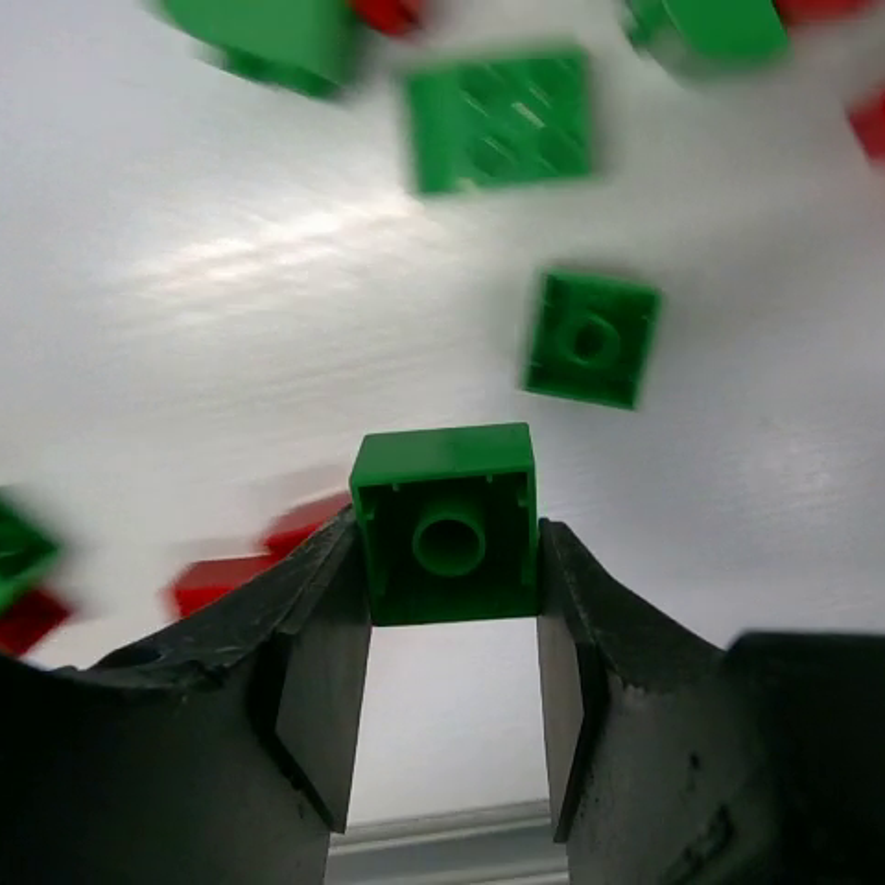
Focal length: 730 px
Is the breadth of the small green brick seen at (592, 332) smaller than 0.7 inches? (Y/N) N.
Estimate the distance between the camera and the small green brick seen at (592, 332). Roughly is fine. 7 inches.
